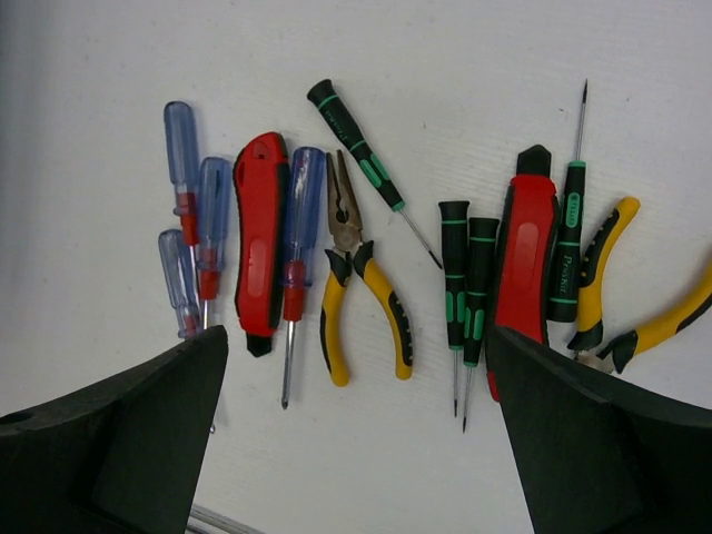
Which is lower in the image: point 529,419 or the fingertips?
point 529,419
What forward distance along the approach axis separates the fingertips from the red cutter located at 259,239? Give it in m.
0.134 m
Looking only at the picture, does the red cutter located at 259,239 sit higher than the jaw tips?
yes
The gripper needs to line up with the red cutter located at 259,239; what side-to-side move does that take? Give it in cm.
6.6 cm to the left
